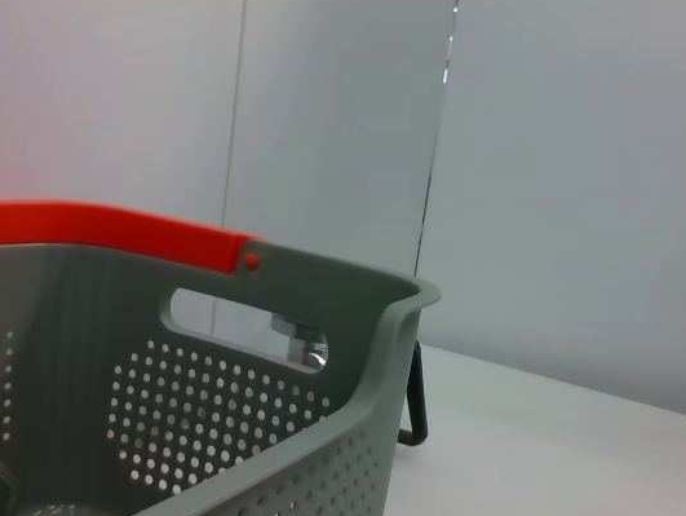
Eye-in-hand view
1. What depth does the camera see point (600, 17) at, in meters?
0.879 m
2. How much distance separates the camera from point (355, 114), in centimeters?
80.0 cm
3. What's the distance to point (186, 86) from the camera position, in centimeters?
57.8 cm
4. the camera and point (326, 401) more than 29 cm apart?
yes
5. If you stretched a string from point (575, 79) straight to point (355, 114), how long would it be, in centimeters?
27.3 cm
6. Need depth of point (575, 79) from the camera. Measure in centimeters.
89.4 cm
